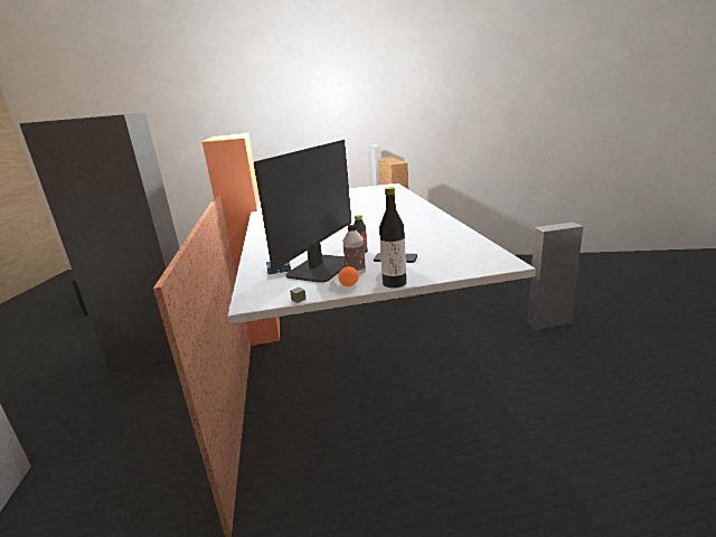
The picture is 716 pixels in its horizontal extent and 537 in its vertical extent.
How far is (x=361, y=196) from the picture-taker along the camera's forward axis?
99.92 inches

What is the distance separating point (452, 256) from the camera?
4.886 feet

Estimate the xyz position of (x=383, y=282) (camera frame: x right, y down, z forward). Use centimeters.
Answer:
(7.9, 4.4, 130.7)

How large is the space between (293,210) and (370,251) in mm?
419

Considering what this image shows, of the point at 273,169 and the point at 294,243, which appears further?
the point at 294,243

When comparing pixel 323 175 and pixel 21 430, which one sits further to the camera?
pixel 21 430

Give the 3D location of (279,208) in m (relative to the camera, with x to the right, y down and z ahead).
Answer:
(-0.232, -0.176, 1.229)

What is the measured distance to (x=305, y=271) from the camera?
1.45 m

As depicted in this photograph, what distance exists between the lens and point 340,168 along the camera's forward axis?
153.2cm

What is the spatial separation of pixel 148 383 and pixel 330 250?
151.3cm

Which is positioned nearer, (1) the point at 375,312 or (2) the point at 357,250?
(2) the point at 357,250

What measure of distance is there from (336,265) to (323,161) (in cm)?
36.0

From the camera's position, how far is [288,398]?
7.135 feet

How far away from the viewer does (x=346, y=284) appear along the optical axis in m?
1.30

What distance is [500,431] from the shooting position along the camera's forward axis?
6.082 ft

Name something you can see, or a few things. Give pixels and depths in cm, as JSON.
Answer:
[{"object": "bottle", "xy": [392, 244], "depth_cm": 123.2}, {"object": "monitor", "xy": [304, 207], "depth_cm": 134.9}]

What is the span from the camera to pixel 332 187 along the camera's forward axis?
149.5 cm

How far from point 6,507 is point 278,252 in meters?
1.62
